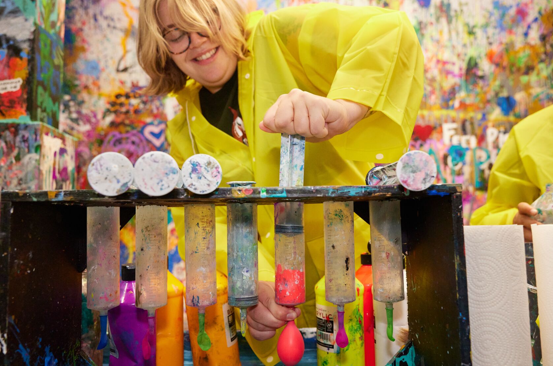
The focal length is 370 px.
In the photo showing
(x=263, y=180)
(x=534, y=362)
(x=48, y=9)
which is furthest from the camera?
(x=48, y=9)

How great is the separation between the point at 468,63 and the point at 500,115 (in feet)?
1.27

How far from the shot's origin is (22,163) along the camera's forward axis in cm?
153

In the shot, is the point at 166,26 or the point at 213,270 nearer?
the point at 213,270

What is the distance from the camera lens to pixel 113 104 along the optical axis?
6.95 ft

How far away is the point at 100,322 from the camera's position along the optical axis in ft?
2.77

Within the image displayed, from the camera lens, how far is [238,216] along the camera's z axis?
2.50 ft

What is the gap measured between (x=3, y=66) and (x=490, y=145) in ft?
8.65

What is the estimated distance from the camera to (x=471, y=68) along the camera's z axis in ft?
7.52

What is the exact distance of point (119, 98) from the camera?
2127 mm

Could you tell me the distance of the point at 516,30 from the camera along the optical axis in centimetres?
232

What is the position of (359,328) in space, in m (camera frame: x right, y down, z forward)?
(0.21, 0.36, 0.89)

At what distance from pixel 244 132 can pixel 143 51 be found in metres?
0.42

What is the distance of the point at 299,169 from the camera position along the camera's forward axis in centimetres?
78

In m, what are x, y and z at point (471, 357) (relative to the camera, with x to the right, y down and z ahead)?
(0.34, 0.30, 0.62)

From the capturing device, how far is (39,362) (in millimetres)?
708

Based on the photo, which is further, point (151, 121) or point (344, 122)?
point (151, 121)

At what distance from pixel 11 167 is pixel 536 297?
6.05 ft

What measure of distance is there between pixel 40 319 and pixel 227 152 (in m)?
0.72

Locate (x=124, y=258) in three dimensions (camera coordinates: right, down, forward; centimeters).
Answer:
(-84, 42, 205)

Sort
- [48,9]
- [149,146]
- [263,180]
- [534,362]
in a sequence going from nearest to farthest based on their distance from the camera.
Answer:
[534,362]
[263,180]
[48,9]
[149,146]

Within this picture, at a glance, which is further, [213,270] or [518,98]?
[518,98]

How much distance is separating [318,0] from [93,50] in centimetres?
133
